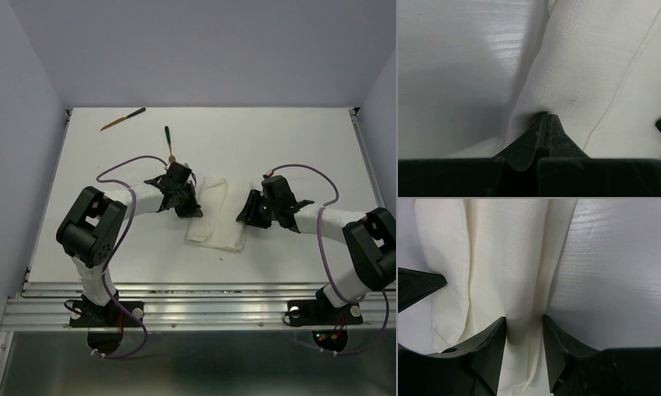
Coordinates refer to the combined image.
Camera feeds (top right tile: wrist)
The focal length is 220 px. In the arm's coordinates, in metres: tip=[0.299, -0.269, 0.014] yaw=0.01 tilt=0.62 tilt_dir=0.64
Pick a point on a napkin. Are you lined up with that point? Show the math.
Napkin: pixel (618, 67)
Where the gripper would land if lowered vertically: (546, 116)
Gap right in the image: about 0.056 m
Gap up in the image: about 0.024 m
Image right, in the arm's axes = (cos(yaw), sin(yaw)) = (cos(0.01), sin(0.01)) = (1.000, 0.010)
Image up, in the arm's axes = (-sin(yaw), cos(yaw)) = (-0.010, 1.000)
Move = gap right * image right + gap up * image up = 0.056 * (1.000, 0.010) + 0.024 * (-0.010, 1.000) = (0.056, 0.025) m
Goal = tip + move = (0.299, -0.269) + (0.056, 0.025) = (0.355, -0.244) m
Distance to move = sqrt(0.056^2 + 0.025^2) = 0.061 m
Lined up (within 0.02 m)? 0.061 >= 0.02, so no
